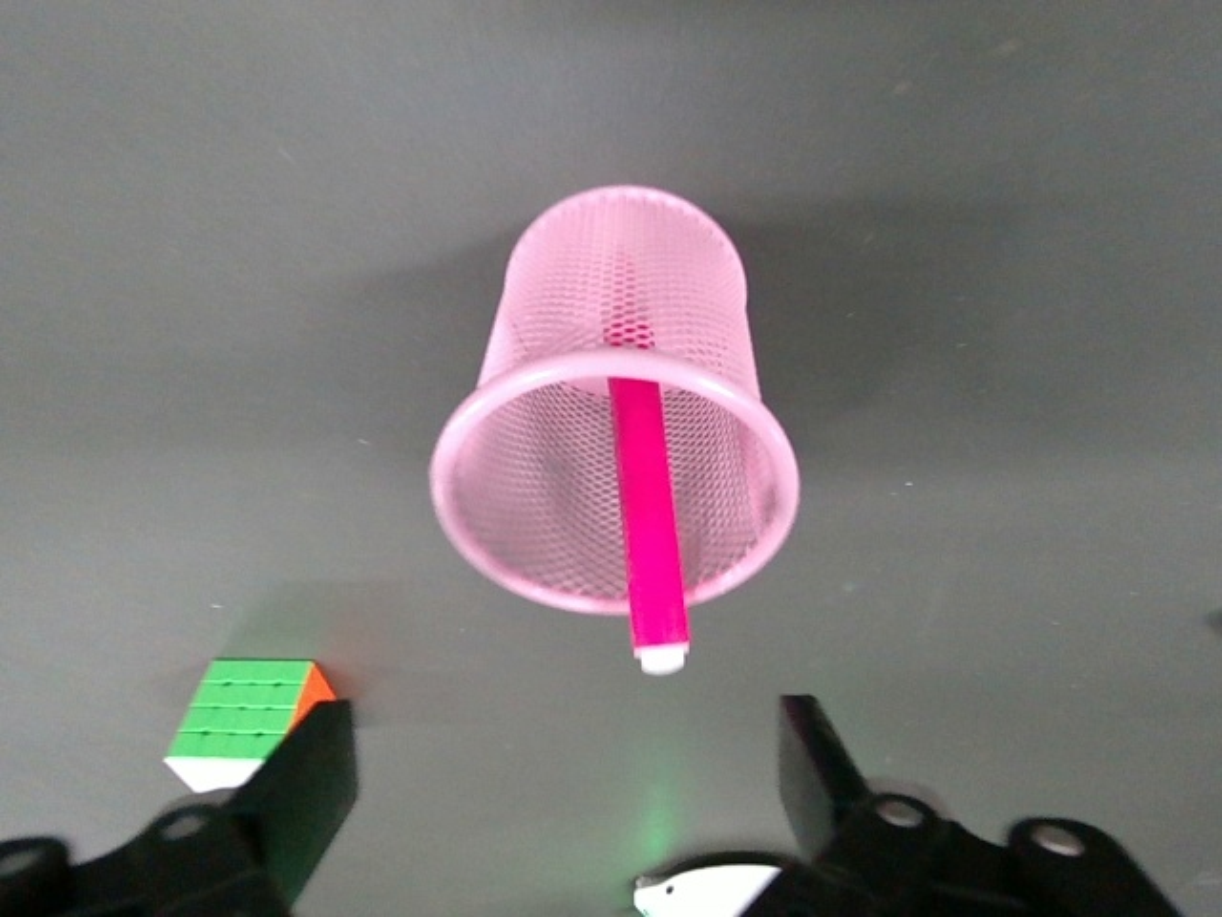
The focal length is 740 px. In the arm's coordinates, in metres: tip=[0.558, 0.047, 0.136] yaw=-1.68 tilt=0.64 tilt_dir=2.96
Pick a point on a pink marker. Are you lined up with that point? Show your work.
Pink marker: pixel (650, 537)
Spot straight below the gripper: (606, 380)
Offset right in the image ≈ 0.016 m
Offset up in the image ≈ 0.011 m, after correcting for the viewing angle (in raw pixels, the point is below the landing spot)
Image right, in the arm's axes = (cos(yaw), sin(yaw)) = (cos(-1.68), sin(-1.68)) = (-0.109, -0.994)
Image up, in the arm's axes = (-sin(yaw), cos(yaw)) = (0.994, -0.109)
Move = offset right × image right + offset up × image up = 0.016 × (-0.109, -0.994) + 0.011 × (0.994, -0.109) = (0.009, -0.017) m
Goal = tip + move = (0.558, 0.047) + (0.009, -0.017) = (0.567, 0.030) m
Distance to move = √(0.009² + (-0.017)²) = 0.019 m
Lined up (within 0.02 m)? 0.019 < 0.02, so yes
